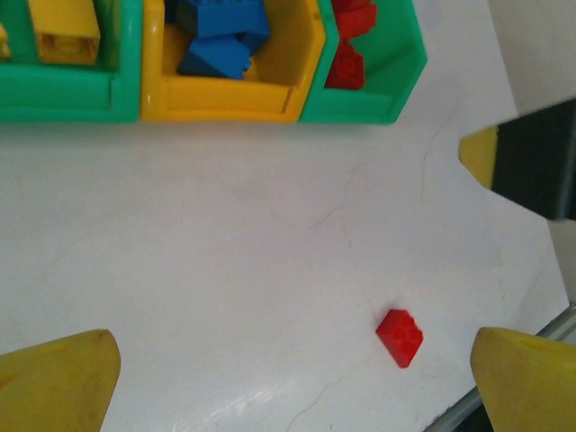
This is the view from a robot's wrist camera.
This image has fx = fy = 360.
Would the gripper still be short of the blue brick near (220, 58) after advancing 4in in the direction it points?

yes

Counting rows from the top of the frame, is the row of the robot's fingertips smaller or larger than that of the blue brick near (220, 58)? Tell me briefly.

The row number is larger for the robot's fingertips.

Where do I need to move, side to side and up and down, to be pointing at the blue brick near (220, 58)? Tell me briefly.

About 2.0in left and 2.5in up.

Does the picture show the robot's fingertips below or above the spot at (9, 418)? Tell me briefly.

In the picture, the robot's fingertips are above the spot at (9, 418).

